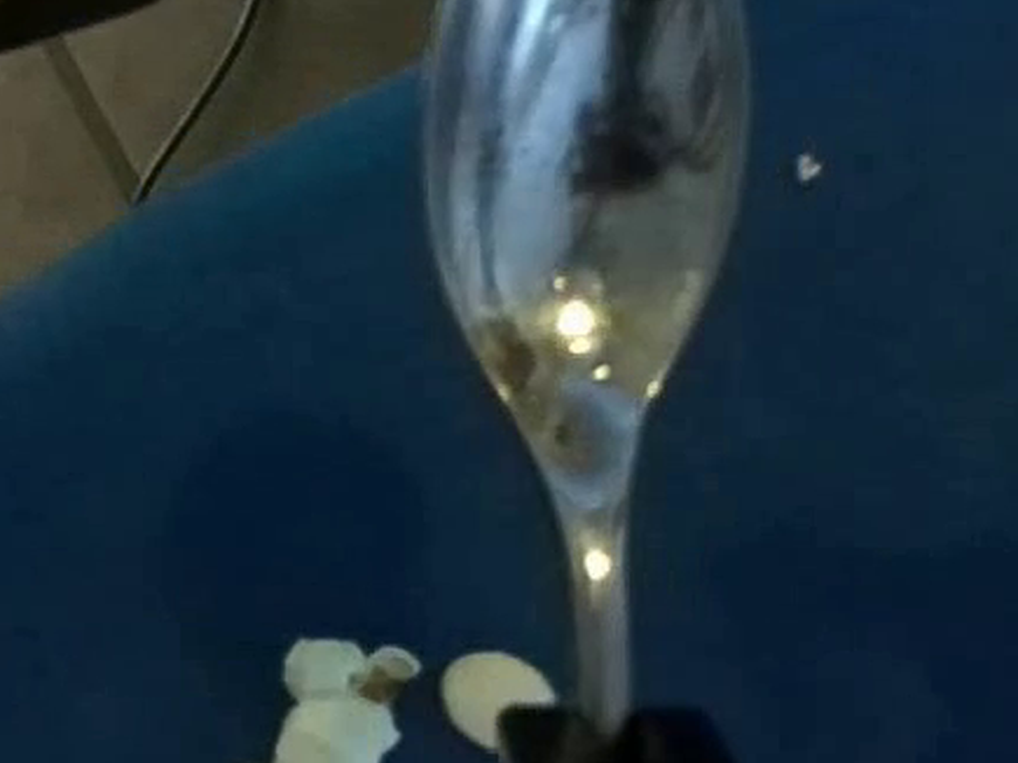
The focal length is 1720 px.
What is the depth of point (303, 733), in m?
0.234
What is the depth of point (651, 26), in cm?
16.8
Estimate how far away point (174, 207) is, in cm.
25.0
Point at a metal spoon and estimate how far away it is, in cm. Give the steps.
Position in the image: (588, 50)
Opposite edges: (443, 280), (707, 290)
Size in the image = √((707 − 443)² + (290 − 280)²) = 264 px
Actual size ≈ 2.7 cm
Depth = focal length × actual size ÷ size in the image = 1720 × 2.7 ÷ 264 = 17.6 cm
